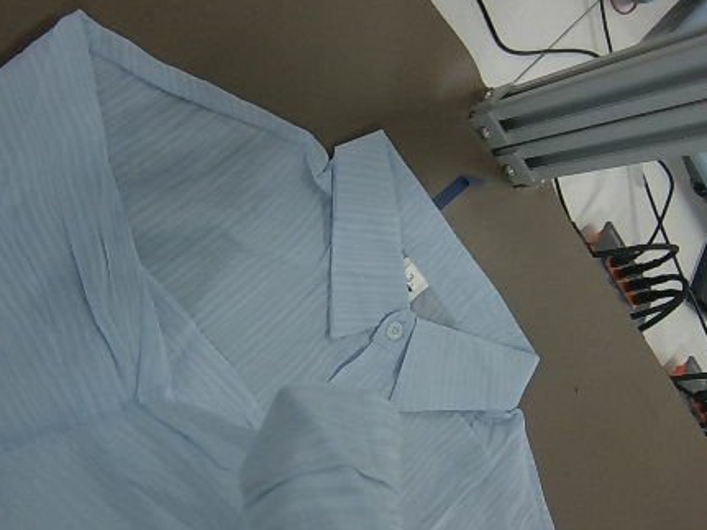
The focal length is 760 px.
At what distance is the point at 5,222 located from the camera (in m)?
0.384

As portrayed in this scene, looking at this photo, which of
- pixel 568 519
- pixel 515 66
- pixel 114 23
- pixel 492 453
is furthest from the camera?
pixel 515 66

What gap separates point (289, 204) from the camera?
465 millimetres

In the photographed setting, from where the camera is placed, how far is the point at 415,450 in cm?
50.5

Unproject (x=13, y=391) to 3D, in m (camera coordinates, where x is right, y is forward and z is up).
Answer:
(-0.173, 0.380, -0.064)

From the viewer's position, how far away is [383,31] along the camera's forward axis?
502 millimetres

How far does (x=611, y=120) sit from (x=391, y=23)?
0.510ft

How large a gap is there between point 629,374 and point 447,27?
302mm

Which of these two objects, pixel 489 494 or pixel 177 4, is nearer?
pixel 177 4

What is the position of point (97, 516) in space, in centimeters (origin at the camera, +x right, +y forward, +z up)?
(-13.6, 39.8, -13.4)

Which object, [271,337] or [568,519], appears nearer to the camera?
[271,337]

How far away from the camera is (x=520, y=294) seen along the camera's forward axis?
0.553 m

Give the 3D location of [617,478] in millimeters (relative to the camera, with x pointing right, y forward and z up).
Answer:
(205, 597, -166)

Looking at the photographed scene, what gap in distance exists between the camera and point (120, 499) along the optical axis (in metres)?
0.405

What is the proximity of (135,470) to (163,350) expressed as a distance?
0.218 feet

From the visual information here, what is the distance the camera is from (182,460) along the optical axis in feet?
1.388

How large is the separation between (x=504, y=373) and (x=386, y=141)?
179mm

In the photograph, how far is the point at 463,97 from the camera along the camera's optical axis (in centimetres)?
53.2

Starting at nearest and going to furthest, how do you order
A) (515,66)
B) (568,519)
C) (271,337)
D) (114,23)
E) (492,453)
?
(114,23) → (271,337) → (492,453) → (568,519) → (515,66)

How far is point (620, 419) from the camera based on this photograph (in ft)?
1.967

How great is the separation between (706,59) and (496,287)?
0.686 feet

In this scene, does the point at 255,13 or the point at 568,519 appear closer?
the point at 255,13

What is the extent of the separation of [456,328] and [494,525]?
142 mm
